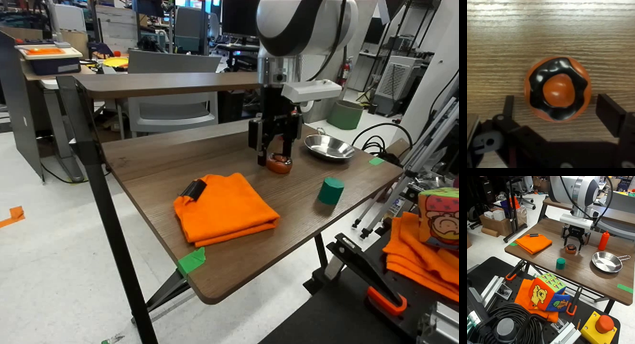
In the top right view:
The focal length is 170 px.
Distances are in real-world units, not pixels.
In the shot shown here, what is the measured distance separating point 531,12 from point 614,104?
0.111m

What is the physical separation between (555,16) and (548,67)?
54 mm

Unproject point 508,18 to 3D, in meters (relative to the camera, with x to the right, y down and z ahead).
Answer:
(-0.041, -0.063, 0.161)

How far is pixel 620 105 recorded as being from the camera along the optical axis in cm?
19.0

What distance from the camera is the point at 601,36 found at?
0.173 meters

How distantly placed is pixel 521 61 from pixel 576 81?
58 millimetres

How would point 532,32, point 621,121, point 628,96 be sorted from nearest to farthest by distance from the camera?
1. point 621,121
2. point 532,32
3. point 628,96

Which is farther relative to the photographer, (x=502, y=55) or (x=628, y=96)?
(x=628, y=96)

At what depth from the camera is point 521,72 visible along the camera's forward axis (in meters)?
0.172

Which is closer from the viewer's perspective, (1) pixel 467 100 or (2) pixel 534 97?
(2) pixel 534 97

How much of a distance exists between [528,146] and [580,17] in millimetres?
133

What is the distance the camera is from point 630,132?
0.333 ft

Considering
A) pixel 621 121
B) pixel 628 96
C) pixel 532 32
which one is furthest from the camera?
pixel 628 96

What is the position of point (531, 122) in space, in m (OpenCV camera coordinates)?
(-0.021, 0.042, 0.185)

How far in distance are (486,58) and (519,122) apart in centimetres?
7.7

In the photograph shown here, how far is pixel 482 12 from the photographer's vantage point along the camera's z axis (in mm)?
157

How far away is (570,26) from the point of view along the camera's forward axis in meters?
0.169

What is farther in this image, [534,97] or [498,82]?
[498,82]

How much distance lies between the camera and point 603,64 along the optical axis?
179mm

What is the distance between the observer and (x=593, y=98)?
7.38 inches

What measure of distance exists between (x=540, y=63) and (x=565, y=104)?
0.043 metres

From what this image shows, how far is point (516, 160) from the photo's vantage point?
98mm

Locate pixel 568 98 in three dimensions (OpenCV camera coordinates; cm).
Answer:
(1.5, 1.3, 15.3)
